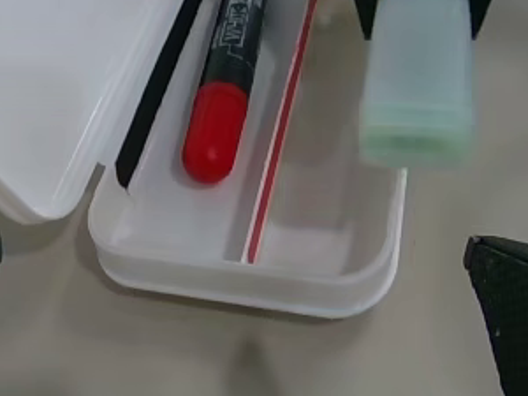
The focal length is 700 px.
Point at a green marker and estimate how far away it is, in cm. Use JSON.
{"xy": [419, 53], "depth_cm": 16.5}
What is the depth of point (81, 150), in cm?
19.8
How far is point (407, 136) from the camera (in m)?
0.155
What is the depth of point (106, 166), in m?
0.211
